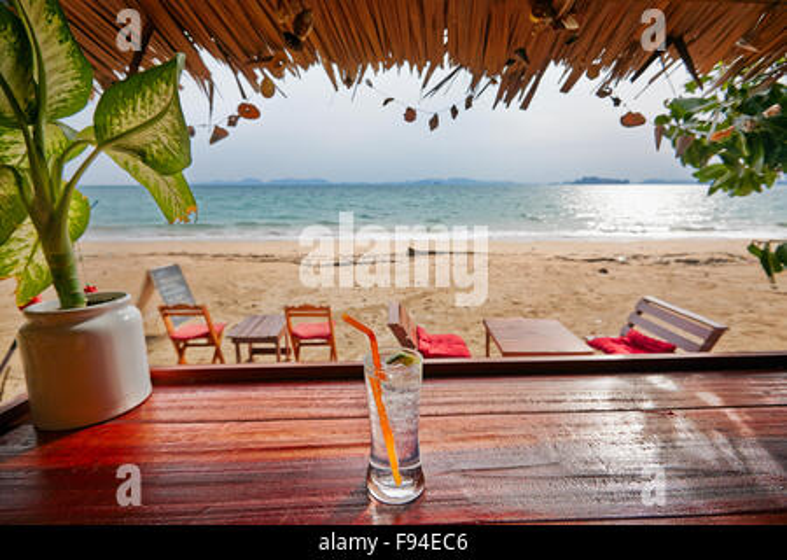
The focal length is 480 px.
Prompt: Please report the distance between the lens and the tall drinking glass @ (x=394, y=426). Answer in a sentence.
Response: The camera's distance to the tall drinking glass @ (x=394, y=426) comes out to 502 millimeters.

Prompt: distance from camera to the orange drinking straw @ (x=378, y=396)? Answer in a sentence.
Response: The estimated depth of the orange drinking straw @ (x=378, y=396) from the camera is 505 millimeters.

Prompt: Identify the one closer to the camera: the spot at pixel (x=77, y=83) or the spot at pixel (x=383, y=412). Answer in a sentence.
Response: Between the spot at pixel (x=77, y=83) and the spot at pixel (x=383, y=412), the one more in the foreground is the spot at pixel (x=383, y=412).

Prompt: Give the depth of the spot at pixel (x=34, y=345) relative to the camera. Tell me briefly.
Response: The spot at pixel (x=34, y=345) sits 557 millimeters from the camera.

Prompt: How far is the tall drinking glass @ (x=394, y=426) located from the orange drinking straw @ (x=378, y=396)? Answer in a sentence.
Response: The Euclidean distance from the tall drinking glass @ (x=394, y=426) to the orange drinking straw @ (x=378, y=396) measures 35 millimeters.

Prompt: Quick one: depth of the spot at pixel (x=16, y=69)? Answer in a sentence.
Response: From the lens, the spot at pixel (x=16, y=69) is about 541 millimeters away.

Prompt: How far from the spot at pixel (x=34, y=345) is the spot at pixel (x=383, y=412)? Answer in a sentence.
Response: The vector from the spot at pixel (x=383, y=412) to the spot at pixel (x=34, y=345) has a length of 419 millimeters.

